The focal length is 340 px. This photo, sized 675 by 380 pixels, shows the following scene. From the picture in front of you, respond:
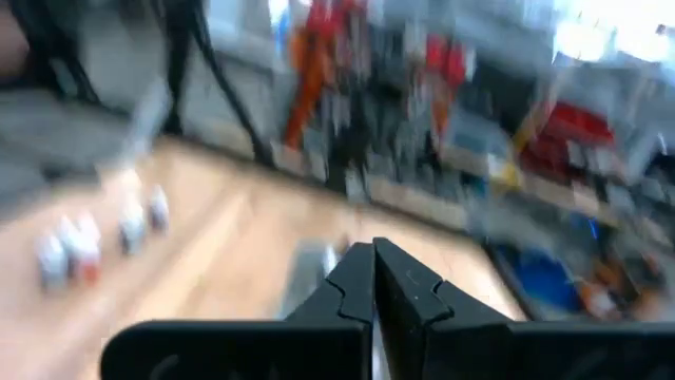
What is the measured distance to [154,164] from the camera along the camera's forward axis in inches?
23.60

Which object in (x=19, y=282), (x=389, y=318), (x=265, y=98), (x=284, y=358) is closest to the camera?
(x=284, y=358)

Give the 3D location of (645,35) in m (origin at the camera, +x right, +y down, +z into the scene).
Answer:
(2.909, -1.480, 3.206)

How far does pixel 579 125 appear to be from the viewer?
3.38m

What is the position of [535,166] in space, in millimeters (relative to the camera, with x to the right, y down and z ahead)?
(2047, -266, 3532)

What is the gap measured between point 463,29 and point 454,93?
1588mm

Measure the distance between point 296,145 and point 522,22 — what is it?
8.436 ft

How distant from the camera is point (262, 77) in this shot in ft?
9.46

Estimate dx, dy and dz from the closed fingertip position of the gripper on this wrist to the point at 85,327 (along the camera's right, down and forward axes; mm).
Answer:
(-231, 100, 185)

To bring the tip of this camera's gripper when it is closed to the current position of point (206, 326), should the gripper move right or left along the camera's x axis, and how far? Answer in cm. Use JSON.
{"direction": "left", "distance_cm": 2.5}

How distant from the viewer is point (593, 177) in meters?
3.31

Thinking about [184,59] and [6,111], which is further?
[6,111]

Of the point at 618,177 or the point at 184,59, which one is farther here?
the point at 618,177

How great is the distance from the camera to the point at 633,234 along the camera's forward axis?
2.84m

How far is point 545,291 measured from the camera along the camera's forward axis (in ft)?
7.92

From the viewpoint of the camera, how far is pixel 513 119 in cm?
350.2

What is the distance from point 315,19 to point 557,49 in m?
2.51

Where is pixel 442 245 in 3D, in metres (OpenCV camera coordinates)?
(0.217, 0.112, 0.715)

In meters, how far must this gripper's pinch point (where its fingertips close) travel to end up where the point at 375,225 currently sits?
0.59

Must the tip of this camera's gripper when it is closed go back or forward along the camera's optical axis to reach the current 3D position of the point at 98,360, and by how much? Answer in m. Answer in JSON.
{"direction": "forward", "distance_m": 0.165}

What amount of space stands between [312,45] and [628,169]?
3285 mm

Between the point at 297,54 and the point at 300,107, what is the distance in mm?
376

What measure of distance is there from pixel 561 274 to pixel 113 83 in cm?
394.5

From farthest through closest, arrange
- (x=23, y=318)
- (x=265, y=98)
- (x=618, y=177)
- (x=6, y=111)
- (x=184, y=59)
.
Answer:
1. (x=618, y=177)
2. (x=265, y=98)
3. (x=6, y=111)
4. (x=184, y=59)
5. (x=23, y=318)

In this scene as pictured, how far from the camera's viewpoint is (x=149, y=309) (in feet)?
1.09

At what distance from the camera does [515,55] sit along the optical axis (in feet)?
11.02

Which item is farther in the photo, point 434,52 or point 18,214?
point 434,52
